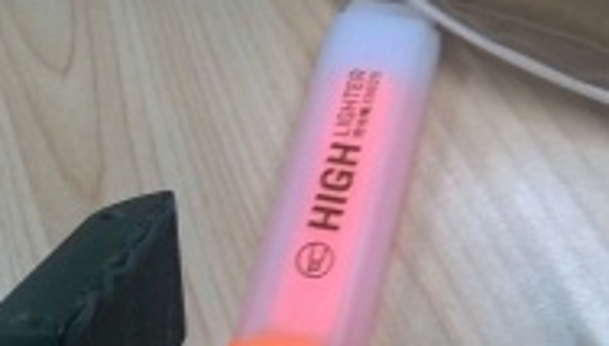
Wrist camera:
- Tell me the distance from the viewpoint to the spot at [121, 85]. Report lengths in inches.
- 7.1 inches
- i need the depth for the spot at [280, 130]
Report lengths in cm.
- 16.3 centimetres
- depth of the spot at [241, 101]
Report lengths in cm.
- 16.9 centimetres
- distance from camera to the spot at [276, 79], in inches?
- 6.7 inches
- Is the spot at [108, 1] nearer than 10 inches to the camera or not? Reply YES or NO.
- YES
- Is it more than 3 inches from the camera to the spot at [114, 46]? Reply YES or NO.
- YES
